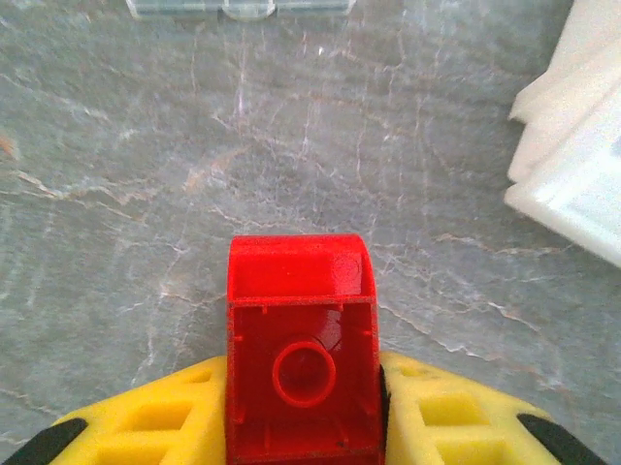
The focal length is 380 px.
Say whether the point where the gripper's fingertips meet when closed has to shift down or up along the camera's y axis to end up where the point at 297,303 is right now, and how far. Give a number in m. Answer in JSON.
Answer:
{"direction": "up", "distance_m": 0.019}

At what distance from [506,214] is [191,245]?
128 millimetres

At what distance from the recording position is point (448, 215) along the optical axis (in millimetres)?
155

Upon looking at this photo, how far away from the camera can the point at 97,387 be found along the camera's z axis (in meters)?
0.12

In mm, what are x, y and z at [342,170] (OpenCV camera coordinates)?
(14, -25, 150)

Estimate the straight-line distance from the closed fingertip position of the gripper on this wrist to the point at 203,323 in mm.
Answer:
52

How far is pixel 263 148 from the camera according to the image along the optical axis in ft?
0.48

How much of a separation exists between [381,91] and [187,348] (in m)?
0.13

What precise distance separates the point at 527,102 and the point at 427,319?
0.10m

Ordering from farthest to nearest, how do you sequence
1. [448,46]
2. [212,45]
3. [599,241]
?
[448,46]
[212,45]
[599,241]

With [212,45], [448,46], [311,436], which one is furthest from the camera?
[448,46]

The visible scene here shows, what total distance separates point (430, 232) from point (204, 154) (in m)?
0.09

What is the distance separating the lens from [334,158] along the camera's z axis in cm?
15.1

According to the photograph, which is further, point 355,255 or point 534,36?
point 534,36

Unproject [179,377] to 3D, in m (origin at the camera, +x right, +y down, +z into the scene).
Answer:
(-0.026, 0.030, 0.079)

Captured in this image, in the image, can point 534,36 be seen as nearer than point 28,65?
No

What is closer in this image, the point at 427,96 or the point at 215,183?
the point at 215,183

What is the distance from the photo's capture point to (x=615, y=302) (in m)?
0.16

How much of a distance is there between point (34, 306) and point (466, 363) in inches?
6.01

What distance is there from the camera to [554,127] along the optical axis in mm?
149

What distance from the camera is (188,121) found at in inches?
5.62

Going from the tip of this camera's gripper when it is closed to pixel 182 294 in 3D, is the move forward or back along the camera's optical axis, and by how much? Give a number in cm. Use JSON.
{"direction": "forward", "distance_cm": 3.7}

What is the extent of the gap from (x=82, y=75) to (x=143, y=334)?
9.7 centimetres

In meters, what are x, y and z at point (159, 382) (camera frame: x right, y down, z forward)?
(-0.030, 0.030, 0.077)

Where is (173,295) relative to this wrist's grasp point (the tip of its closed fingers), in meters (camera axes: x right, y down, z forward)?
(-0.047, -0.013, 0.037)

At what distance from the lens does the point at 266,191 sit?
143 millimetres

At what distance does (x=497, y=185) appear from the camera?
16.2 centimetres
